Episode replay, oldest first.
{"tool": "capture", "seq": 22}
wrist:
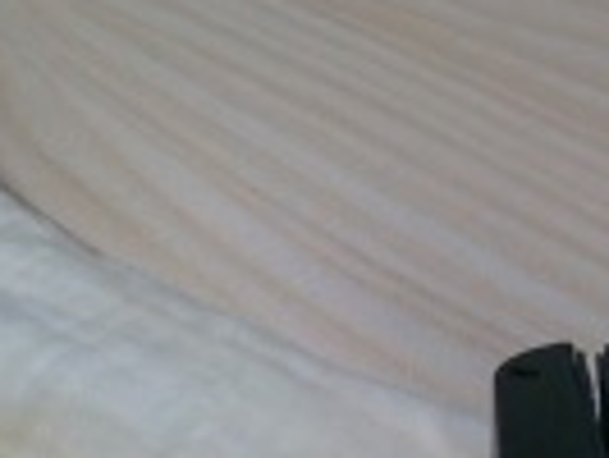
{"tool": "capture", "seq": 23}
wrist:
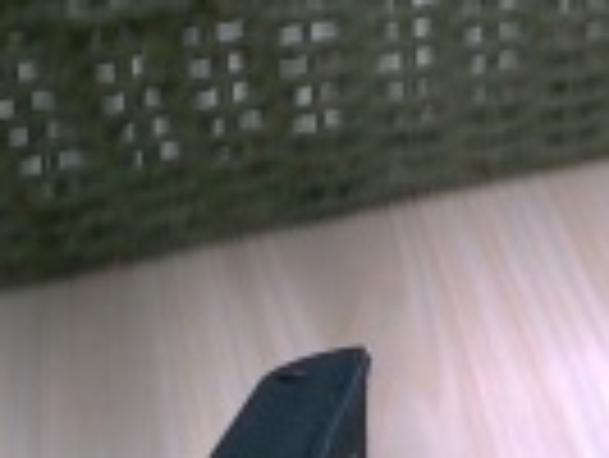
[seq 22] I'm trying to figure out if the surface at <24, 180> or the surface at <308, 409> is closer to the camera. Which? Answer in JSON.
{"estimate": "surface at <308, 409>"}
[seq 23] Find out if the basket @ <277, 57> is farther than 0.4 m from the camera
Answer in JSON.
{"estimate": false}
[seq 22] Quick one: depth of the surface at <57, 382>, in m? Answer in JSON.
{"estimate_m": 0.170}
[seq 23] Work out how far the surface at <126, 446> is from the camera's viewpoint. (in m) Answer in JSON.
{"estimate_m": 0.279}
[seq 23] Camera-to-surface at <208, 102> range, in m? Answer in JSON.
{"estimate_m": 0.293}
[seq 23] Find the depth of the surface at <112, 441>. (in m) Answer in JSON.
{"estimate_m": 0.281}
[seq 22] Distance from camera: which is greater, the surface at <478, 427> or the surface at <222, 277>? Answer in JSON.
{"estimate": "surface at <222, 277>"}
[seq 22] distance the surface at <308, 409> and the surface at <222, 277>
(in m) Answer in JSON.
{"estimate_m": 0.034}
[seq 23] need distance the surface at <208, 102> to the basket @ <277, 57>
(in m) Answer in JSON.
{"estimate_m": 0.023}
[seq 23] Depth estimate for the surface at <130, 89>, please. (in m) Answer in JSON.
{"estimate_m": 0.285}
